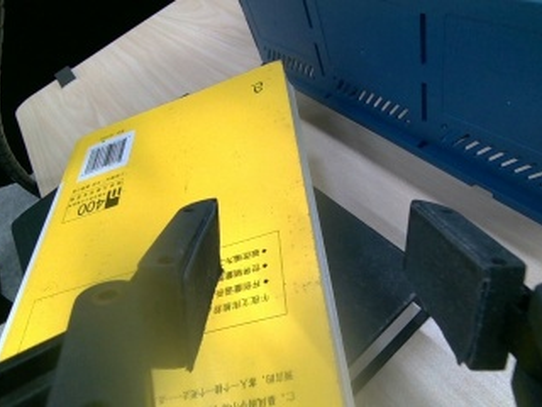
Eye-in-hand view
What's the front-to-back distance from the point at column 378, row 119 to the point at column 24, row 128, relative to the camera? (in mm) Answer in a sentence.
The difference in camera distance, the point at column 24, row 128 minus the point at column 378, row 119, is 179 millimetres.
From where this photo was taken, how far away is the point at column 187, row 36? (in mm) Answer in a sentence.
By my estimate, the point at column 187, row 36 is 414 millimetres from the camera.
I'd like the distance from the camera to the point at column 231, row 195. (in mm) Answer in a sentence.
The image puts the point at column 231, row 195 at a depth of 163 millimetres.
Measure the point at column 297, row 356 to the point at column 378, row 119, straight line. (in mm) Answer in a sentence.
The distance of the point at column 297, row 356 from the point at column 378, row 119 is about 167 millimetres.
How far is the point at column 297, row 356 from me, looking through this camera? (in mm) Answer in a sentence.
From where the picture was taken, the point at column 297, row 356 is about 111 millimetres away.
how far is it the point at column 278, row 231 to the point at column 24, row 128
(in mm) Answer in a sentence.
The vector from the point at column 278, row 231 to the point at column 24, row 128 has a length of 394 millimetres.
